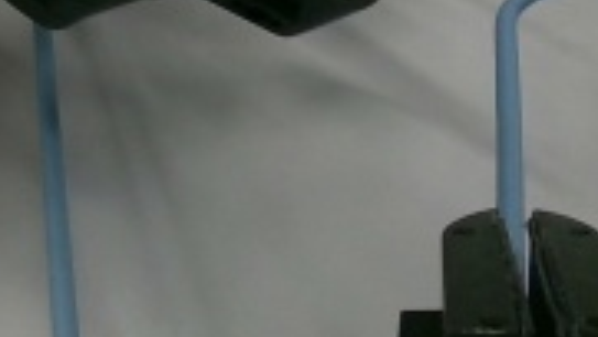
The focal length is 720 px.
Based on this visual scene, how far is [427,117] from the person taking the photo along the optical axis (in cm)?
18.2

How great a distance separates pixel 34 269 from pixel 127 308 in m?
0.024

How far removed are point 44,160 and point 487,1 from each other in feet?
0.400

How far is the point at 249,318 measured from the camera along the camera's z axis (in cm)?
16.0

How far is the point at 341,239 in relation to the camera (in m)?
0.167

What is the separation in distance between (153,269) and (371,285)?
0.049 metres

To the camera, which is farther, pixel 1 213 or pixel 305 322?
pixel 1 213

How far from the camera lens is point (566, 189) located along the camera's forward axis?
0.540ft

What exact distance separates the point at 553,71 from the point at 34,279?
5.32 inches

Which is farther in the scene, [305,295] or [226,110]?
[226,110]

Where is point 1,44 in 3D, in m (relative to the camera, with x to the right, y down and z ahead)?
(-0.076, -0.032, 0.215)

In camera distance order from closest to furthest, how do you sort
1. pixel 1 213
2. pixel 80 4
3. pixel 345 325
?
pixel 80 4 < pixel 345 325 < pixel 1 213

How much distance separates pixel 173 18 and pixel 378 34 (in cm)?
5.6

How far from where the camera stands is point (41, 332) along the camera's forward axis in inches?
6.54

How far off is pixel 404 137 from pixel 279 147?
31mm

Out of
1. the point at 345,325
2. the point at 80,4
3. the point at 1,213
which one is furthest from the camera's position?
the point at 1,213

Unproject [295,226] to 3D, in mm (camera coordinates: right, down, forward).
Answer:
(0, 14, 171)

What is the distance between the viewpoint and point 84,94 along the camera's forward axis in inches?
7.92

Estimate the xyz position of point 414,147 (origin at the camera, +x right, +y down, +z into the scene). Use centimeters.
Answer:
(2.9, -0.5, 17.8)

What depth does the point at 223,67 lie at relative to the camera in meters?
0.200

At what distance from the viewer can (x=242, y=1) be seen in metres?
0.168

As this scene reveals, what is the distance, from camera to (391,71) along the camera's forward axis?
0.192m

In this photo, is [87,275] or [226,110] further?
[226,110]
